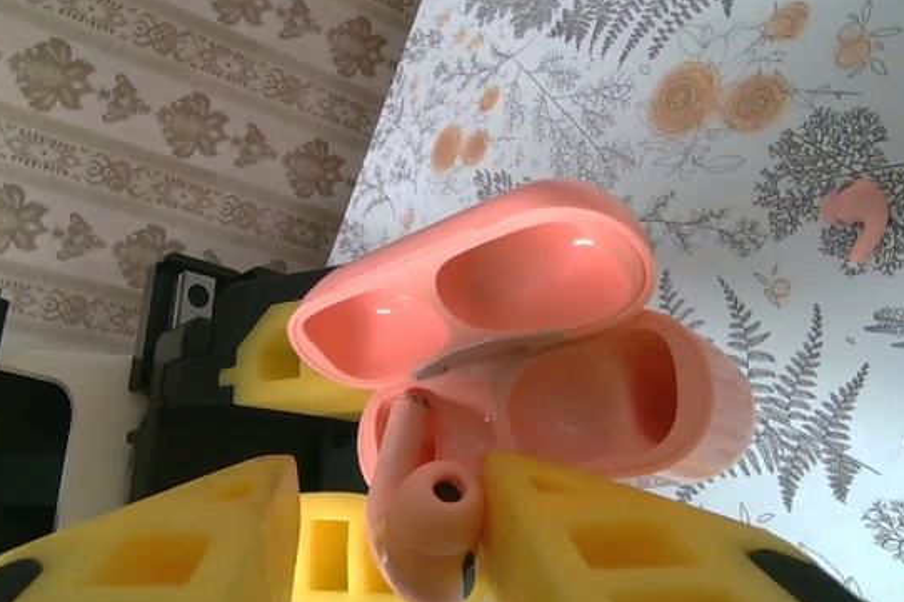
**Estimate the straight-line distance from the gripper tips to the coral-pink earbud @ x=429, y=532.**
That's about 12 millimeters.

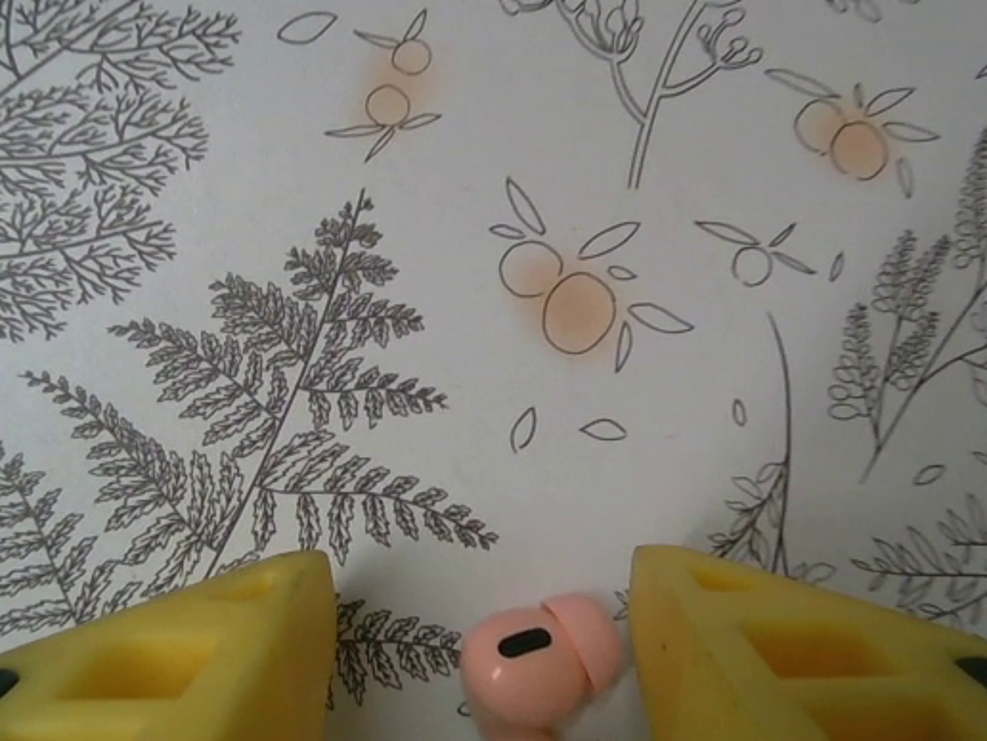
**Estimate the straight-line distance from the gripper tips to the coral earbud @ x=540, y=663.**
That's about 15 millimeters.

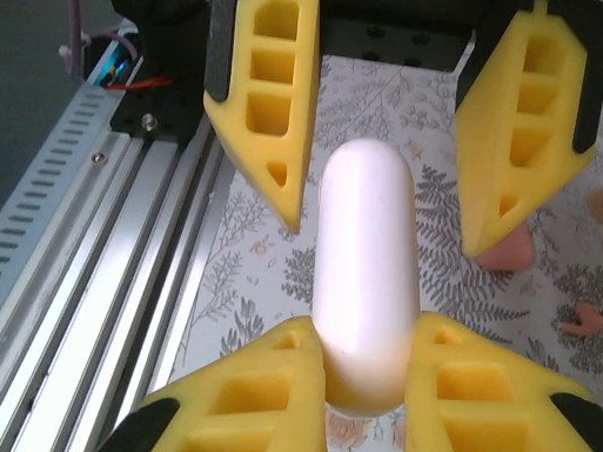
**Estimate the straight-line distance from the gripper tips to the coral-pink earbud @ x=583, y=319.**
That's about 289 millimeters.

